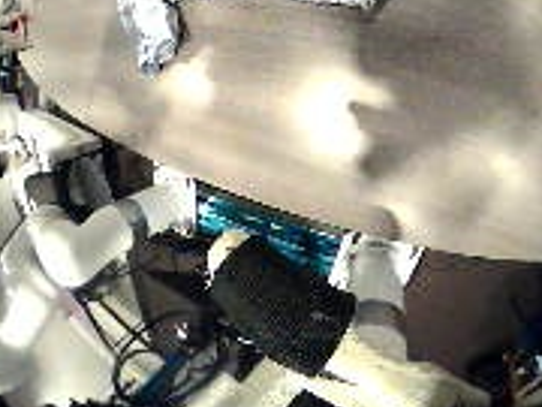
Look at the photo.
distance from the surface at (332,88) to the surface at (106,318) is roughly 504.3 cm
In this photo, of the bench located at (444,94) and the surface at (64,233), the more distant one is the surface at (64,233).
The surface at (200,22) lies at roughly 24.6 cm from the camera.
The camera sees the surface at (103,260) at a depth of 33.5 cm.
